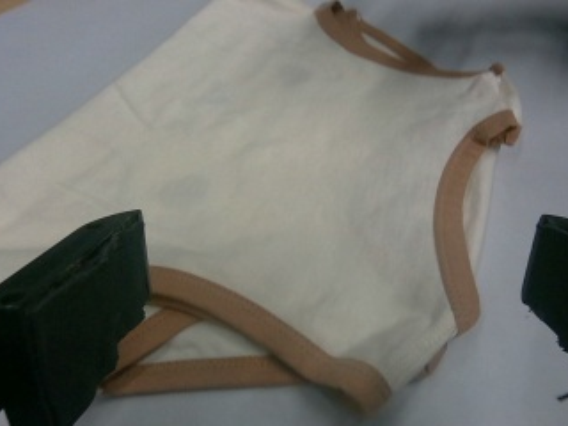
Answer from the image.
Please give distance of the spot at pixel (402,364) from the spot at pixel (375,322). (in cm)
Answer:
1.8 cm
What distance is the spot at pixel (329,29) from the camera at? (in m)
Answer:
0.283 m
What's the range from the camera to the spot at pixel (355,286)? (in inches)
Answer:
6.2 in
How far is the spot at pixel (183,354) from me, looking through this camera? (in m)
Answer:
0.142 m
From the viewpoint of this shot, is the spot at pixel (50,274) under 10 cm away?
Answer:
yes
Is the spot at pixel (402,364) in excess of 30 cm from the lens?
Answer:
no
